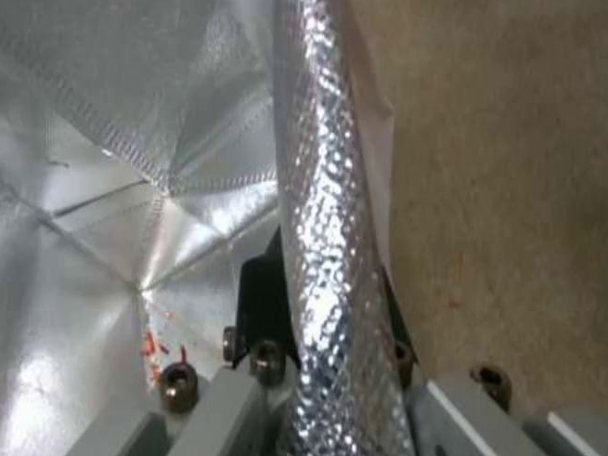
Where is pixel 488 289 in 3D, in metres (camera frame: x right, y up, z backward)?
(0.230, -0.058, -0.585)

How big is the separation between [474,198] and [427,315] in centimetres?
15.5

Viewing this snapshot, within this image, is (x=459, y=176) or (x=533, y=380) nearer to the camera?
(x=533, y=380)

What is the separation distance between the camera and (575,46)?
0.746 meters

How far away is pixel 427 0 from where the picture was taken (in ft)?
2.904

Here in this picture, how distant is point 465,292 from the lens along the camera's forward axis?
589 millimetres

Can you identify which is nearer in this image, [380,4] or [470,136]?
[470,136]

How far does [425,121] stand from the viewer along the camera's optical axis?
2.433 ft

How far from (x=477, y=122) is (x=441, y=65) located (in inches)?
4.73

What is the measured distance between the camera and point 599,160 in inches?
25.28

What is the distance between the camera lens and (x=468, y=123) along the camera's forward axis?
2.363 ft

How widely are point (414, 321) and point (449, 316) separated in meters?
0.043

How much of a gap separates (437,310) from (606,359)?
178mm

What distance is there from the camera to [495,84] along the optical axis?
0.747 metres

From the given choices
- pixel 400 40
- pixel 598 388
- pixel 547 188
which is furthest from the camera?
pixel 400 40

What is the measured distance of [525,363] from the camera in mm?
533

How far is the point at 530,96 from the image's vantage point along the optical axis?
72.0 centimetres

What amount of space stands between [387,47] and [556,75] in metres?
0.274

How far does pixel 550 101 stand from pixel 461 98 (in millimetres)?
125

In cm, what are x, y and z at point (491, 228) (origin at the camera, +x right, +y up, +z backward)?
(24.9, 0.0, -62.4)

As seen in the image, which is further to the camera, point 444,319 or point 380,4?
point 380,4

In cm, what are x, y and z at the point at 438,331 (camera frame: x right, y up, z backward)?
(16.5, -9.6, -57.4)

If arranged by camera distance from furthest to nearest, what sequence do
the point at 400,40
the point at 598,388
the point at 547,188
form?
the point at 400,40, the point at 547,188, the point at 598,388
